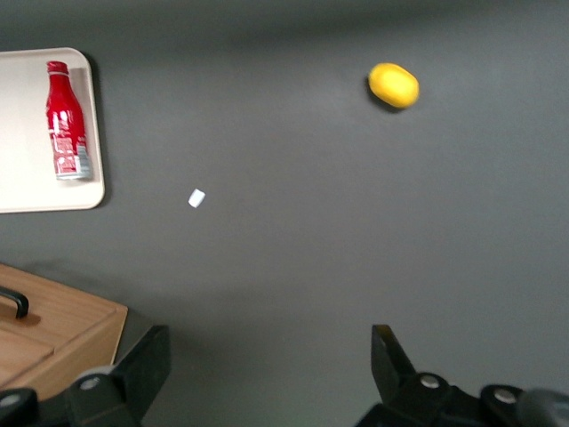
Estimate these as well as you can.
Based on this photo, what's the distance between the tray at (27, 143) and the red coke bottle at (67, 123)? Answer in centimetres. The straight-line distance between the tray at (27, 143) and the red coke bottle at (67, 123) is 11.1 centimetres.
